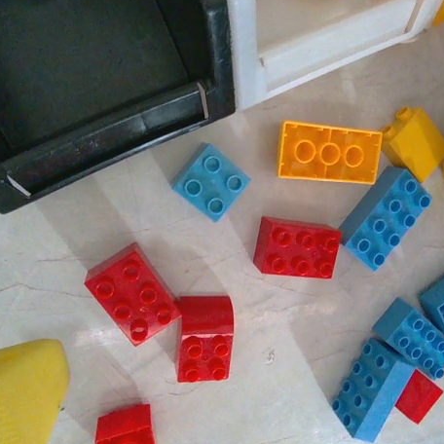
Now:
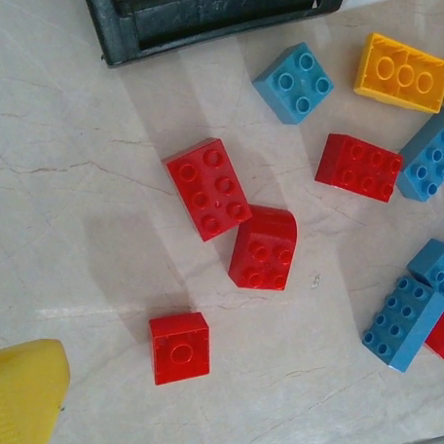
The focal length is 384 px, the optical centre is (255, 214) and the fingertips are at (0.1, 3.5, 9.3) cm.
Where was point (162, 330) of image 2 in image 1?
[106, 431]
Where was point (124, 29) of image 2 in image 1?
out of view
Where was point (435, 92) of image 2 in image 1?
[368, 164]
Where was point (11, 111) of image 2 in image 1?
out of view
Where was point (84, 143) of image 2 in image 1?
[9, 268]
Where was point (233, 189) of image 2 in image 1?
[154, 297]
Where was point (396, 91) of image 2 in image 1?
[322, 170]
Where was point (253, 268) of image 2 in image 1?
[190, 363]
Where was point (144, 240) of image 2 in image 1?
[84, 344]
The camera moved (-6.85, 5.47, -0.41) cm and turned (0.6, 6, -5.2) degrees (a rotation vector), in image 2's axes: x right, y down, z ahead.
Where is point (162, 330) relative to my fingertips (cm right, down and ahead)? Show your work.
Match in image 1: (106, 431)
Lens distortion: small
Corrected for the turn = (106, 431) rotated by (-0.6, -6, 5.2) degrees = (36, 431)
Disparity in x = 36 − 162 = -126 px
Pixels from centre = 36 − 255 = -219 px
Depth = (focal length × move right − pixels from centre × move ahead) / disparity = (384 × (-6.85) − (-219) × (-0.41)) / (-126) = (-2630.4 − 89.79) / (-126) = -2720.19 / (-126) = 21.6 cm
Right of the camera = (x − centre x) × depth / focal length = (162 − 255) × 21.6 / 384 = -5.2 cm
Down from the camera = (y − centre y) × depth / focal length = (330 − 214) × 21.6 / 384 = 6.5 cm
Offset = (right, down, depth) − fingertips = (-5.2, 6.5, 21.6) − (0.1, 3.5, 9.3) = (-5.3, 3.0, 12.3) cm
Is that point where the fingertips would close? no
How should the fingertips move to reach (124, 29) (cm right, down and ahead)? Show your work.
Match in image 1: out of view, so can't triangulate
Depth ≈ 15.2 cm
Right of the camera = (x − centre x) × depth / focal length = (124 − 255) × 15.2 / 384 = -5.2 cm
Down from the camera = (y − centre y) × depth / focal length = (29 − 214) × 15.2 / 384 = -7.3 cm
Offset = (right, down, depth) − fingertips = (-5.2, -7.3, 15.2) − (0.1, 3.5, 9.3) = (-5.3, -10.8, 5.9) cm
Is that point where the fingertips would close? no
